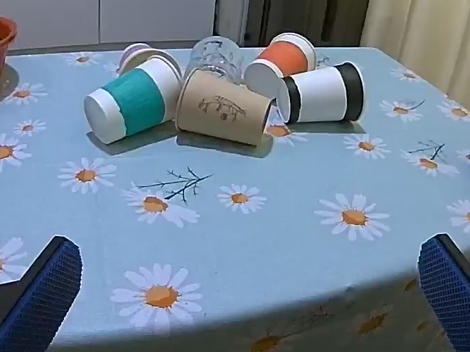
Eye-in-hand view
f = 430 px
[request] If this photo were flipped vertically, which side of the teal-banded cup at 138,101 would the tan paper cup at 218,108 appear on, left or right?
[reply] right
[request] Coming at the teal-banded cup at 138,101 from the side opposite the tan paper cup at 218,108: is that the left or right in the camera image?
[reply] left
